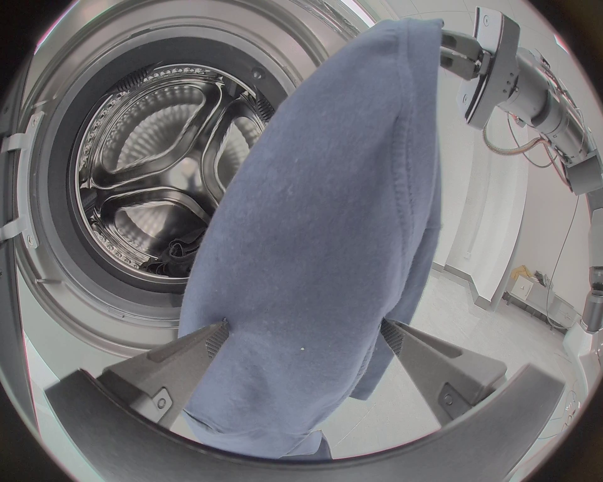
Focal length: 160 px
Operator: So how far away from us is the dark clothes near (178, 257) in this picture?
Robot: ~19.7 centimeters.
Operator: Of the spot at pixel (176, 264) and the spot at pixel (206, 152), which one is farther from the camera?
Robot: The spot at pixel (206, 152).
Operator: which one closer to camera, the spot at pixel (172, 264) or the spot at pixel (172, 139)?
Robot: The spot at pixel (172, 264).
Operator: how about the spot at pixel (212, 165), is it farther than 48 centimeters from the camera
Reply YES or NO.
Robot: NO.
Operator: Pick the nearer of the spot at pixel (211, 207) and the spot at pixel (441, 297).
Robot: The spot at pixel (211, 207).
